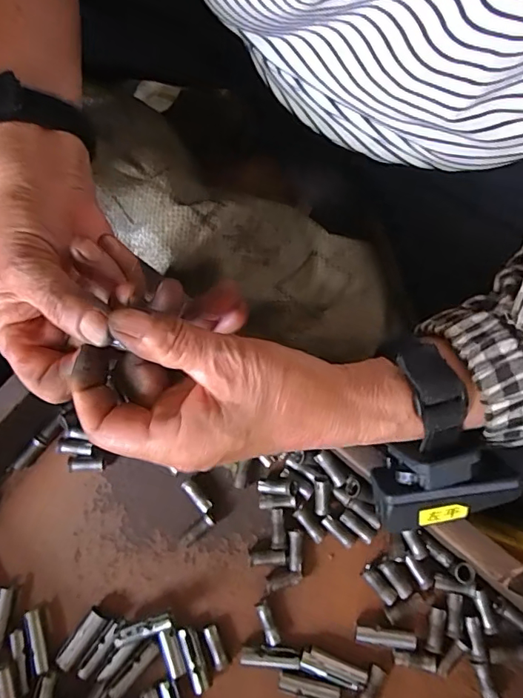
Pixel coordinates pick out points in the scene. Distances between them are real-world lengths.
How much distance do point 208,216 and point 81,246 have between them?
15.7cm

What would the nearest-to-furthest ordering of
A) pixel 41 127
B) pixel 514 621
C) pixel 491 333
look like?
pixel 491 333 < pixel 41 127 < pixel 514 621

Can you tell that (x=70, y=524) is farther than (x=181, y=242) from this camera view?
No

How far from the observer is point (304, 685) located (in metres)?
0.299

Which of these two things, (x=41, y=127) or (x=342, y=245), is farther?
(x=342, y=245)

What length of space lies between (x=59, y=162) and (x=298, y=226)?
0.184 metres

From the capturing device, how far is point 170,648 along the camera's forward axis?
0.308m

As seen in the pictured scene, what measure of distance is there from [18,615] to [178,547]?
112mm

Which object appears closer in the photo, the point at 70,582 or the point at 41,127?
the point at 41,127

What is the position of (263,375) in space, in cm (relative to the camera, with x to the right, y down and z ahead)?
(0.1, 1.2, 21.6)

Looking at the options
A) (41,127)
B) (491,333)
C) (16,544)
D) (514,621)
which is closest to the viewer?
(491,333)

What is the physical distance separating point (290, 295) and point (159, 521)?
0.185 meters

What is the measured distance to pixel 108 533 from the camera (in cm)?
33.7

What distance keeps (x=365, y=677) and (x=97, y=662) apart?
0.545 ft

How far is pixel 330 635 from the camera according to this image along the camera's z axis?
31.0cm

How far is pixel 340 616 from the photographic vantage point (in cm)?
31.5

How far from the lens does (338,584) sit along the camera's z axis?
32.2 centimetres

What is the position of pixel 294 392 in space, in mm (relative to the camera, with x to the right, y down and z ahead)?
(15, 19, 219)

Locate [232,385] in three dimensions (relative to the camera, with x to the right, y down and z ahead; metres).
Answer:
(-0.013, 0.016, 0.215)

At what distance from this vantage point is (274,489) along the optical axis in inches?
12.82

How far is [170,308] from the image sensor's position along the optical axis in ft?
0.792

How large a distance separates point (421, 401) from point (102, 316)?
154mm

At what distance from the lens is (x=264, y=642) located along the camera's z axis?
31.1 cm
